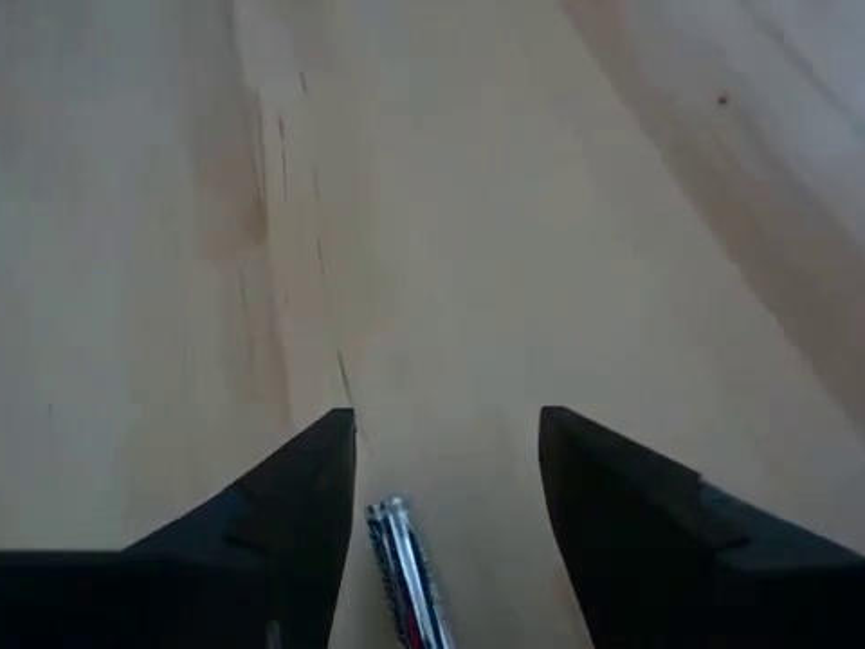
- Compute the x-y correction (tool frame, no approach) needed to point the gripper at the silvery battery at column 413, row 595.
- left by 5 mm and down by 33 mm
